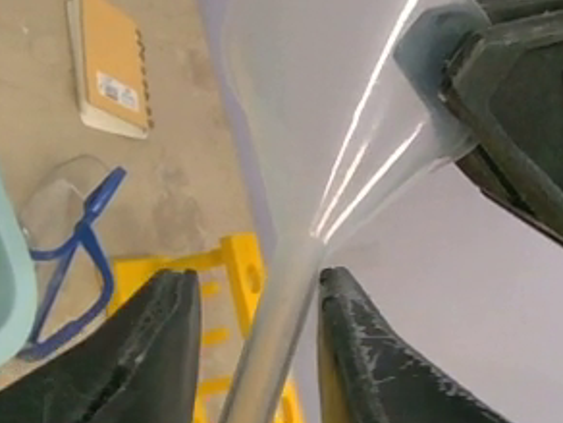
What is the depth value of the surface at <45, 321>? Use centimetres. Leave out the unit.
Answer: 53.2
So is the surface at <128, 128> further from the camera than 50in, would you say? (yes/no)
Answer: No
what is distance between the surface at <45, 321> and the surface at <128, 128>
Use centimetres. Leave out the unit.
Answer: 19.1
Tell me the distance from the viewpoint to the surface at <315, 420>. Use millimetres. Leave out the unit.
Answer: 840
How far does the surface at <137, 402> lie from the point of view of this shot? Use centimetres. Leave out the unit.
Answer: 8.8
